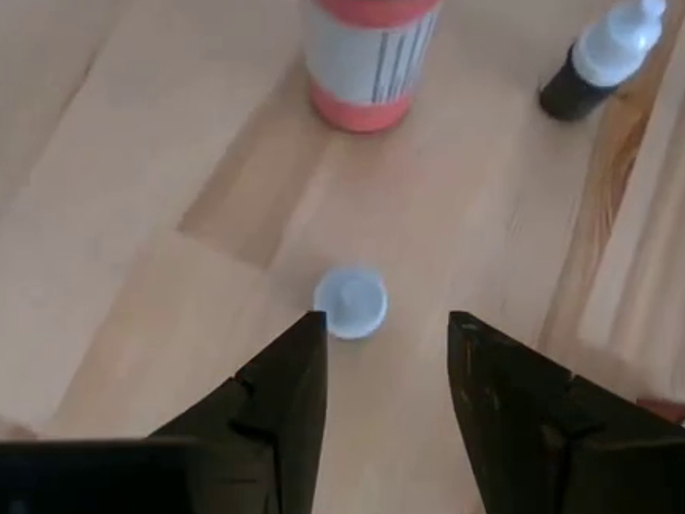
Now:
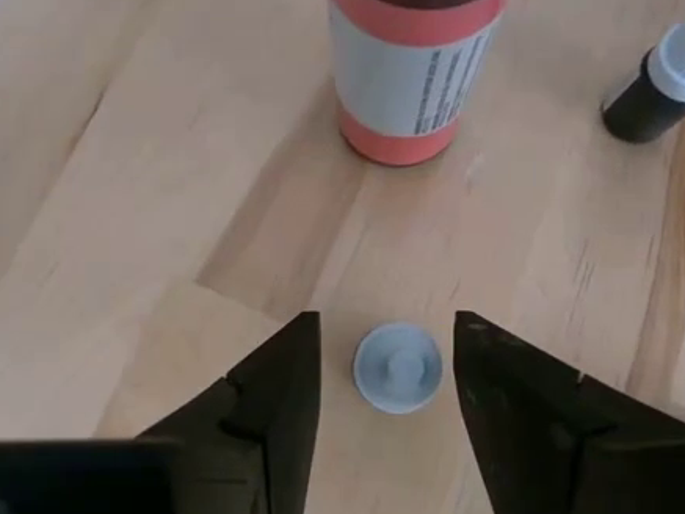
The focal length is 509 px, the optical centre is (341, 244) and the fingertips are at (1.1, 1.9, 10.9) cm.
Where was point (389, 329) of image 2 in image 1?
[347, 269]
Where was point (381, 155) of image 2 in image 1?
[345, 122]
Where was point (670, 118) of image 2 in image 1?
[593, 101]
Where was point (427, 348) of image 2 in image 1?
[377, 283]
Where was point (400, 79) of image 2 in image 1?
[359, 56]
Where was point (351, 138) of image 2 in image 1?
[319, 106]
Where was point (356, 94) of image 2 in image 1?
[323, 68]
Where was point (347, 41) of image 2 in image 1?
[315, 23]
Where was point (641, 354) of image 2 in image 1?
[557, 300]
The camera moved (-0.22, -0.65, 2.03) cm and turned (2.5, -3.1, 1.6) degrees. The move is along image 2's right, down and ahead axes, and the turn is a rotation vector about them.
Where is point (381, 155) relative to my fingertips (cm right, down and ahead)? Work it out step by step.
Match in image 1: (345, 122)
Lens distortion: small
Corrected for the turn = (345, 122) rotated by (-2.5, 3.1, -1.6) degrees = (369, 145)
Disparity in x = 369 - 381 = -12 px
Pixels from centre = 369 - 341 = 28 px
Depth = (focal length * move right - pixels from centre * move ahead) / disparity = (509 * (-0.22) - 28 * 2.03) / (-12) = (-111.98 - 56.84) / (-12) = -168.82 / (-12) = 14.1 cm
Right of the camera = (x - centre x) * depth / focal length = (381 - 341) * 14.1 / 509 = 1.1 cm
Down from the camera = (y - centre y) * depth / focal length = (155 - 244) * 14.1 / 509 = -2.5 cm
Offset = (right, down, depth) - fingertips = (1.1, -2.5, 14.1) - (1.1, 1.9, 10.9) = (0.0, -4.4, 3.2) cm
Between the fingers? no
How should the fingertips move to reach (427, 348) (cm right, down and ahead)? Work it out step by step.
Match in image 1: (377, 283)
Lens distortion: small
Corrected for the turn = (377, 283) rotated by (-2.5, 3.1, -1.6) degrees = (406, 304)
Disparity in y = 304 - 348 = -44 px
Pixels from centre = 304 - 244 = 60 px
Depth = (focal length * move down - pixels from centre * move ahead) / disparity = (509 * (-0.65) - 60 * 2.03) / (-44) = (-330.85 - 121.8) / (-44) = -452.65 / (-44) = 10.3 cm
Right of the camera = (x - centre x) * depth / focal length = (427 - 341) * 10.3 / 509 = 1.7 cm
Down from the camera = (y - centre y) * depth / focal length = (348 - 244) * 10.3 / 509 = 2.1 cm
Offset = (right, down, depth) - fingertips = (1.7, 2.1, 10.3) - (1.1, 1.9, 10.9) = (0.6, 0.2, -0.6) cm
Between the fingers? yes
